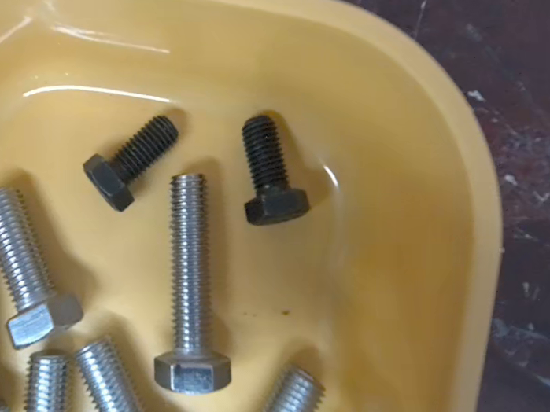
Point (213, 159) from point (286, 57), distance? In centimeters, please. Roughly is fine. The distance from point (213, 159) to point (286, 57) is 5cm.
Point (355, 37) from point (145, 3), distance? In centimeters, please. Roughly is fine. The distance from point (355, 37) to point (145, 3) is 5cm.
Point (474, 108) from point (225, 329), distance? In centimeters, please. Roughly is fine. The distance from point (474, 108) to point (225, 329) is 11cm.
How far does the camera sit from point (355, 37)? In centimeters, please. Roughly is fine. From the viewpoint of this photo, point (355, 37) is 13cm away.
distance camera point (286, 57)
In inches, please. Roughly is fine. Point (286, 57) lies at roughly 6in from the camera.
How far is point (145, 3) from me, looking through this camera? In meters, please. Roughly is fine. From where the picture was taken, point (145, 3) is about 0.13m away.
